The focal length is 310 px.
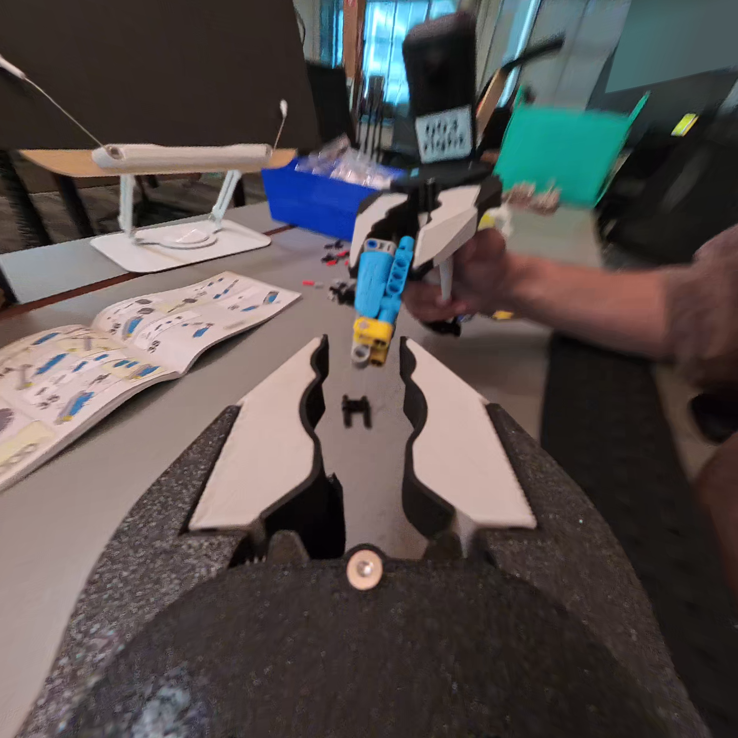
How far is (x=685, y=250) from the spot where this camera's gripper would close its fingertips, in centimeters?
139.2

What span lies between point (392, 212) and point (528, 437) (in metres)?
0.171

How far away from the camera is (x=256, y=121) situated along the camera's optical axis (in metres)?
0.433

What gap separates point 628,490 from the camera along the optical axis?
0.206 m

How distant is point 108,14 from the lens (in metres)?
0.309

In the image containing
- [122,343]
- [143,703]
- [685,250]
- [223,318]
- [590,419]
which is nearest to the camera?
[143,703]

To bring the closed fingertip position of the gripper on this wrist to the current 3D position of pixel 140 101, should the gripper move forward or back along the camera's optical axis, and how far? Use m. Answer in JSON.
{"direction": "forward", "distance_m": 0.183}

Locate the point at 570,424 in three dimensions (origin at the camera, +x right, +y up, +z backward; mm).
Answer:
(162, -45, -250)

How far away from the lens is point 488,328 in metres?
0.393

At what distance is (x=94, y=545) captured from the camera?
0.167 m

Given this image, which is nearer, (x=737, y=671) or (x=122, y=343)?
(x=737, y=671)

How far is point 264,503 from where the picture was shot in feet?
0.215

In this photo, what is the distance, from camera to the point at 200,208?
9.209 feet

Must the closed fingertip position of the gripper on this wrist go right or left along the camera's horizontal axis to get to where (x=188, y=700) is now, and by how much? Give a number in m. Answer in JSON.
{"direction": "left", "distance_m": 0.023}

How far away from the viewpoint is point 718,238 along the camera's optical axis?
278mm

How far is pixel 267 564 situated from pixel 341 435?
0.190 meters

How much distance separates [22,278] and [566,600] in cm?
56.8

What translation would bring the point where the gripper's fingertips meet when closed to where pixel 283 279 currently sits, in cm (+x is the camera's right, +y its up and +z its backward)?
(-12.3, 11.4, -29.0)

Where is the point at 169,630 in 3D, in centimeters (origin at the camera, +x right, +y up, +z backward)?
(-2.9, -3.8, -4.5)

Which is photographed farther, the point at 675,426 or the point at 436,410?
the point at 675,426

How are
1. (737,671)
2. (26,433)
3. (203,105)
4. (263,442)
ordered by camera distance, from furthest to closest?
(203,105), (26,433), (737,671), (263,442)

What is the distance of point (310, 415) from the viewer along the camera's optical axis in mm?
98

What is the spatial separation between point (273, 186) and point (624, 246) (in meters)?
1.256

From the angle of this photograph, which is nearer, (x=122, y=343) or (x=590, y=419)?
(x=590, y=419)

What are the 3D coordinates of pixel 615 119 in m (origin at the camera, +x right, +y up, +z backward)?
(0.805, 0.816, -1.012)

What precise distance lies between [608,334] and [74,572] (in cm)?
44.5

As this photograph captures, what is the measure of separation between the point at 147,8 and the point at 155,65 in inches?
2.04
